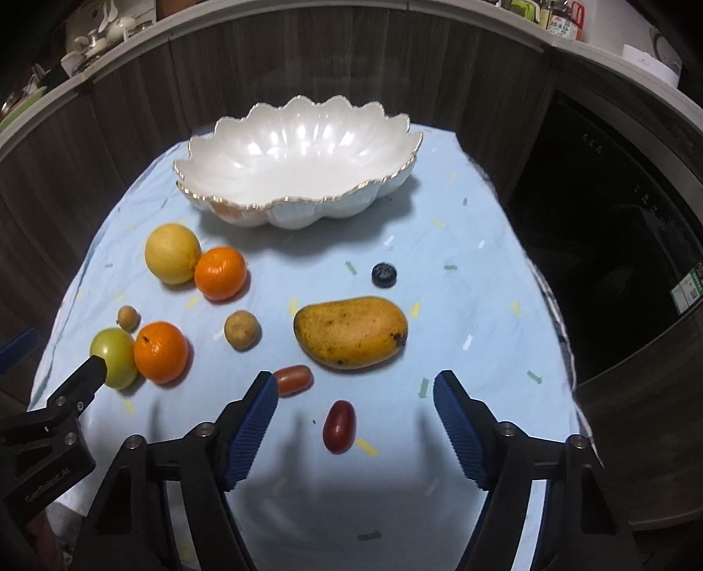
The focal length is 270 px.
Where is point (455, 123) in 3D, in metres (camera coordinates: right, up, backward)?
(0.265, 0.479, -0.566)

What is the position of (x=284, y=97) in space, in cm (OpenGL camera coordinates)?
(-17.9, 52.2, -52.1)

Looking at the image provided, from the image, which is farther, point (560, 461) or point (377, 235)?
point (377, 235)

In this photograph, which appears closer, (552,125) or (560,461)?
(560,461)

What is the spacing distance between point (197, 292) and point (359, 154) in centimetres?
26.8

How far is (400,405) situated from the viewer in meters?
0.171

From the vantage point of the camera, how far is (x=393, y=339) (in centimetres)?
16.6

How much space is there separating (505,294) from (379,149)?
238 millimetres

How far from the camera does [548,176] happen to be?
1.685ft

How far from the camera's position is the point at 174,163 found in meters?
0.220

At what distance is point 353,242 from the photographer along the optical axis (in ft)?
0.822

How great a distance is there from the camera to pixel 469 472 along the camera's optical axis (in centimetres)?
7.1

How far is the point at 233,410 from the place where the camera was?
3.25 inches

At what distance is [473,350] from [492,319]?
0.035 m

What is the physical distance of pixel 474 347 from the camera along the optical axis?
7.64 inches

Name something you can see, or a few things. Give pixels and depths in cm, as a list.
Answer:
- bench (475, 308): 21.3 cm
- scalloped bowl (299, 171): 31.1 cm
- blueberry (383, 275): 21.7 cm
- mango (350, 332): 16.5 cm

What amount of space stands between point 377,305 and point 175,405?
167 millimetres

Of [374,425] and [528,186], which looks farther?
[528,186]
